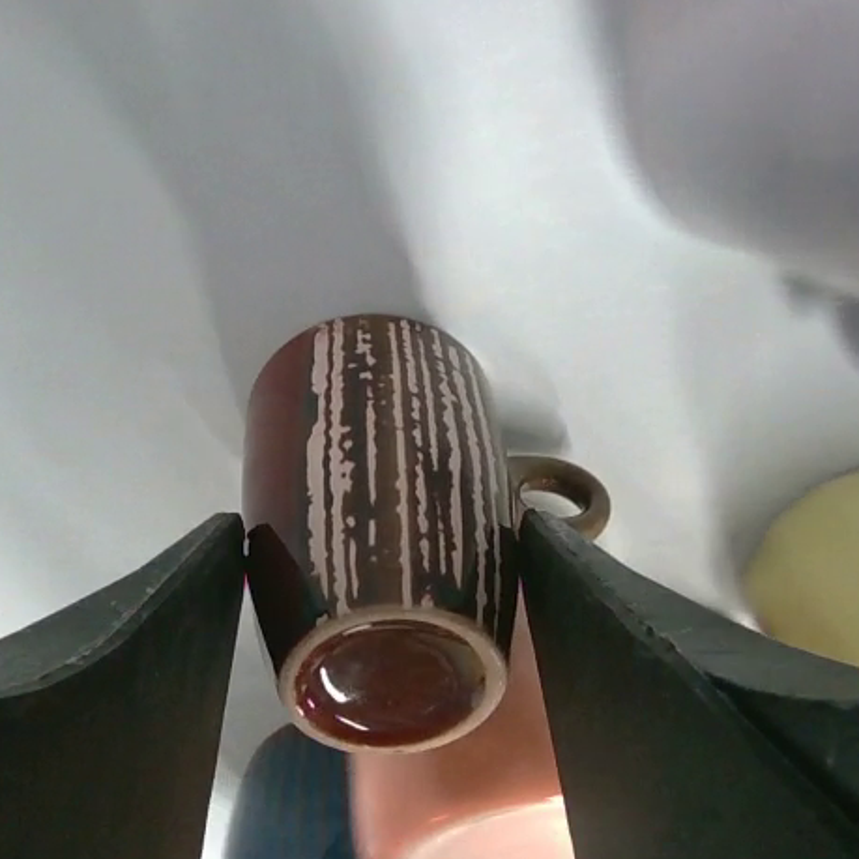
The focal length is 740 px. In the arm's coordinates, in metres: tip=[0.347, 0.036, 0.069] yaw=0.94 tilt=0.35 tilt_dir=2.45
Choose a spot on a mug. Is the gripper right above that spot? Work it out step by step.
Mug: pixel (380, 489)
Where the gripper would land: (380, 525)
Offset right in the picture ≈ 0.000 m
Offset up in the picture ≈ 0.016 m
Picture right, in the arm's axes = (cos(yaw), sin(yaw)) = (cos(0.94), sin(0.94)) = (0.590, 0.808)
Picture up, in the arm's axes = (-sin(yaw), cos(yaw)) = (-0.808, 0.590)
Move = offset right × picture right + offset up × picture up = 0.000 × (0.590, 0.808) + 0.016 × (-0.808, 0.590) = (-0.013, 0.009) m
Goal = tip + move = (0.347, 0.036) + (-0.013, 0.009) = (0.334, 0.045) m
Distance to move = √((-0.013)² + 0.009²) = 0.016 m
Lined up (within 0.02 m)? 0.016 < 0.02, so yes
